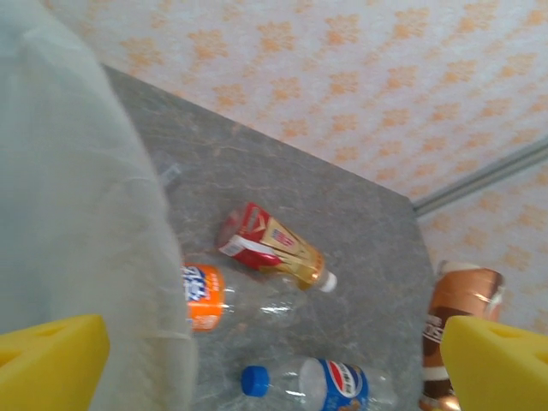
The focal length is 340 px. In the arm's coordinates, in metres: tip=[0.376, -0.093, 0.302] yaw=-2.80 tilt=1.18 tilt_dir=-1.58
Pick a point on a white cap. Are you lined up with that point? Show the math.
White cap: at (330, 286)
Spot straight below the gripper: (58, 398)
Gap right in the picture ~ 0.301 m
Gap up in the picture ~ 0.156 m
Picture right, in the arm's axes = (cos(yaw), sin(yaw)) = (cos(-2.80), sin(-2.80)) = (-0.942, -0.335)
Picture up, in the arm's axes = (-sin(yaw), cos(yaw)) = (0.335, -0.942)
Move = gap right * picture right + gap up * picture up = 0.301 * (-0.942, -0.335) + 0.156 * (0.335, -0.942) = (-0.231, -0.248) m
Goal = tip + move = (0.376, -0.093) + (-0.231, -0.248) = (0.145, -0.341) m
Length of the move = sqrt((-0.231)**2 + (-0.248)**2) = 0.339 m
Lined up (within 0.02 m)? 0.339 >= 0.02, so no
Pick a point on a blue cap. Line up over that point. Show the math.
Blue cap: at (255, 380)
Spot straight below the gripper: (58, 398)
Gap right in the picture ~ 0.174 m
Gap up in the picture ~ 0.023 m
Picture right, in the arm's axes = (cos(yaw), sin(yaw)) = (cos(-2.80), sin(-2.80)) = (-0.942, -0.335)
Picture up, in the arm's axes = (-sin(yaw), cos(yaw)) = (0.335, -0.942)
Move = gap right * picture right + gap up * picture up = 0.174 * (-0.942, -0.335) + 0.023 * (0.335, -0.942) = (-0.156, -0.080) m
Goal = tip + move = (0.376, -0.093) + (-0.156, -0.080) = (0.220, -0.173) m
Length of the move = sqrt((-0.156)**2 + (-0.080)**2) = 0.175 m
Lined up to begin with (within 0.02 m)? 0.175 >= 0.02, so no
